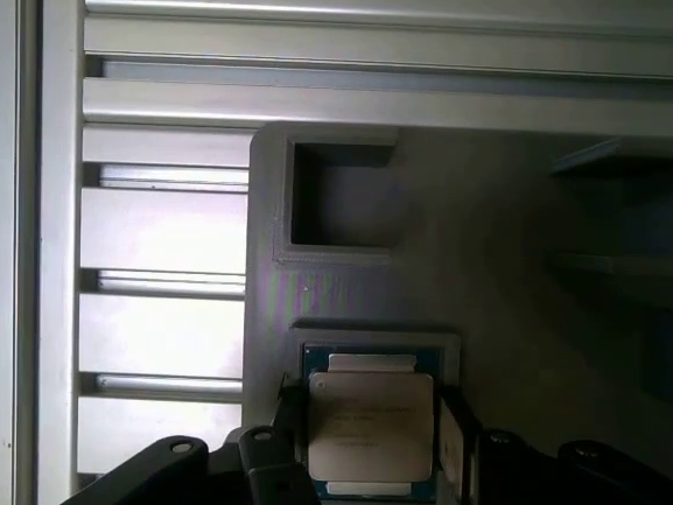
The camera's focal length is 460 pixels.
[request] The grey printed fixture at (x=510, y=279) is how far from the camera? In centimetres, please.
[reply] 16.5 cm
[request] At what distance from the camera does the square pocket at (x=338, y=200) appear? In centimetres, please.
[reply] 16.5 cm
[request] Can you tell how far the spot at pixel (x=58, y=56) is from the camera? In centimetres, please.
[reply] 16.8 cm
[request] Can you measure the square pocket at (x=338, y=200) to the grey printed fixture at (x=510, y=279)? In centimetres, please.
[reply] 6.8 cm
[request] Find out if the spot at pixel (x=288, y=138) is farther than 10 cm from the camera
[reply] yes
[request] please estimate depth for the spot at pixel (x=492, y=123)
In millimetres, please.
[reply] 168 mm
